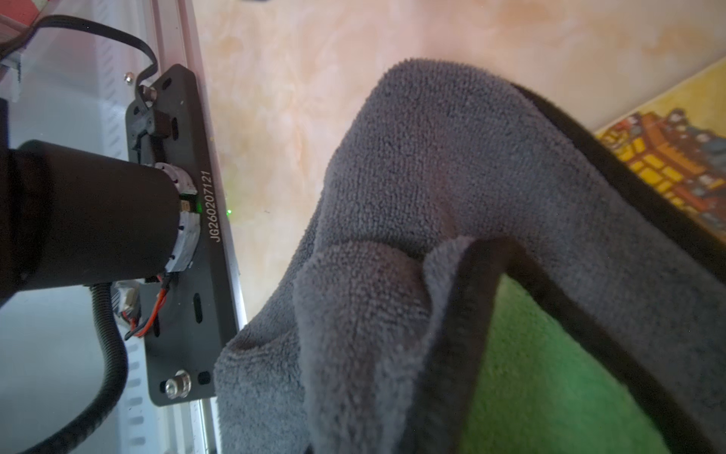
Tell me if the spot at pixel (481, 131) is beyond 40 millimetres from the camera.
yes
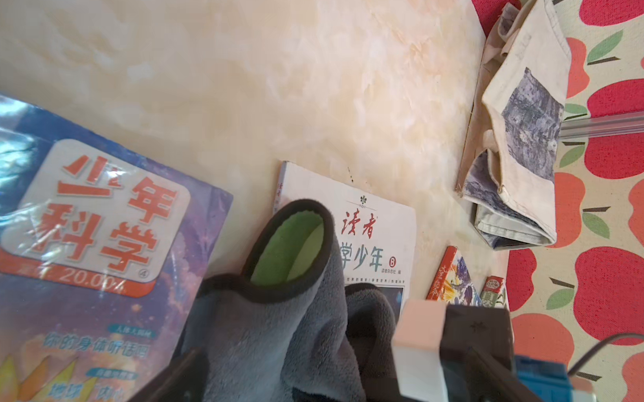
Tell me if the spot at pixel (337, 343) is beyond 200 millimetres from the camera.
no
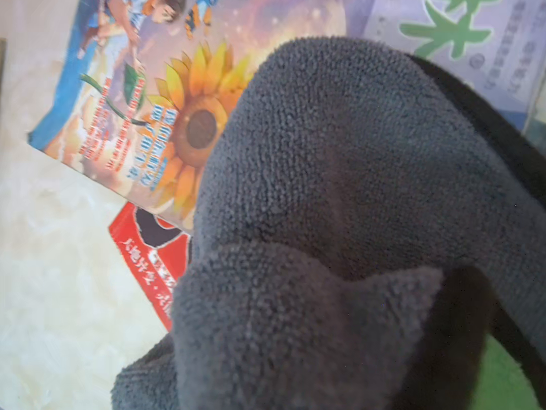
Tell me if the spot at pixel (218, 7) is beyond 300 millimetres from the camera.
no
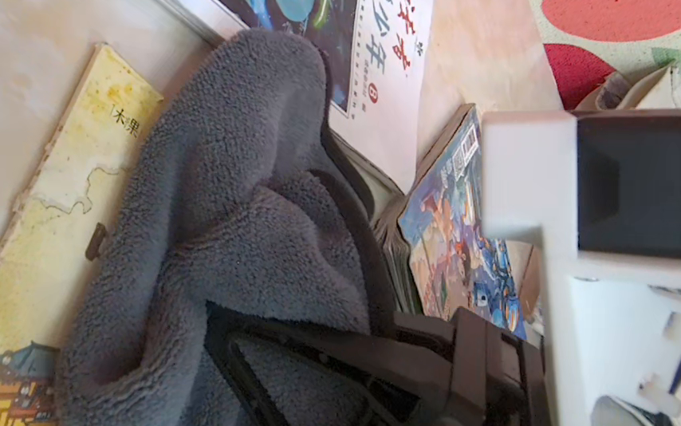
Tell me if the spot at pixel (427, 303) is beyond 870 millimetres from the camera.
no
